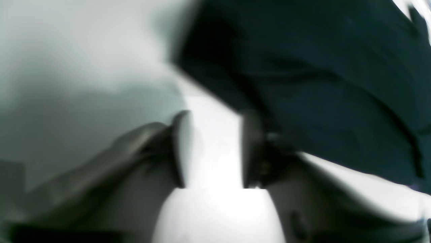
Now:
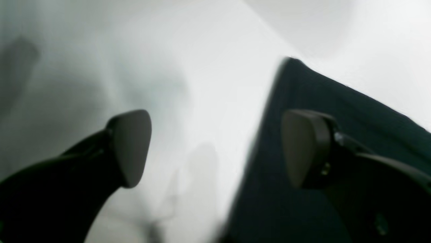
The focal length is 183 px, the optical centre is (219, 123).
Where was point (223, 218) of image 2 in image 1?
[162, 74]
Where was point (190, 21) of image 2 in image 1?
out of view
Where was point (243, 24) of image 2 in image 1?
out of view
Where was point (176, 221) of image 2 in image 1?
[86, 70]
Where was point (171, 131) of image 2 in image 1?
out of view
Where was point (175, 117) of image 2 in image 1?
out of view
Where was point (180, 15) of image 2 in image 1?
out of view
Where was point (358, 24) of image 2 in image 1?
out of view
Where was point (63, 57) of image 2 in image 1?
out of view
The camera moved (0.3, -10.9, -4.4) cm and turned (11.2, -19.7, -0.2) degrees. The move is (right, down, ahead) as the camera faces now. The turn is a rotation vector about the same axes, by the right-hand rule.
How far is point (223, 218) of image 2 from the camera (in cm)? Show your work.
In image 1: (162, 74)
Lens distortion: small
Corrected for the turn = (162, 74) rotated by (-11.2, 19.7, 0.2) degrees = (228, 112)
Parallax in y = 112 − 218 = -106 px
Pixels from centre = 112 − 123 = -11 px
Depth = (focal length × move down − pixels from centre × move ahead) ÷ parallax = (183 × (-10.9) − (-11) × (-4.4)) ÷ (-106) = (-1994.7 − 48.4) ÷ (-106) = -2043.1 ÷ (-106) = 19.3 cm
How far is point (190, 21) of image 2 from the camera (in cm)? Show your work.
In image 1: out of view, so can't triangulate
Estimated depth ≈ 24.7 cm
